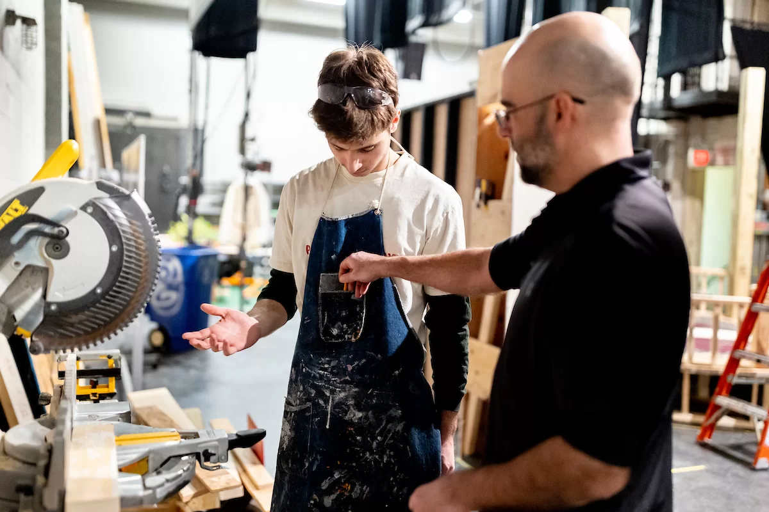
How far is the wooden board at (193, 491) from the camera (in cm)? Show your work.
Edges: (182, 501), (201, 484)
Real size ~ 10.4 cm
Size in the image = sqrt((201 - 182)**2 + (501 - 484)**2) = 25 px
Focal length ~ 600 px
Distance = focal length * real size / size in the image = 600 * 10.4 / 25 = 249.6 cm
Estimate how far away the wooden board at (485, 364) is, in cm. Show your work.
Edges: (486, 342), (473, 396)
Real size ~ 32.1 cm
Size in the image = sqrt((486 - 473)**2 + (396 - 342)**2) = 56 px
Distance = focal length * real size / size in the image = 600 * 32.1 / 56 = 343.9 cm
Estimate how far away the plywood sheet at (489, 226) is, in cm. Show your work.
Edges: (489, 200), (489, 246)
Real size ~ 25.8 cm
Size in the image = 246 - 200 = 46 px
Distance = focal length * real size / size in the image = 600 * 25.8 / 46 = 336.5 cm
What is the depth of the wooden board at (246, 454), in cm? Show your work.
Edges: (217, 418), (267, 487)
Real size ~ 38.2 cm
Size in the image = sqrt((267 - 217)**2 + (487 - 418)**2) = 85 px
Distance = focal length * real size / size in the image = 600 * 38.2 / 85 = 269.6 cm
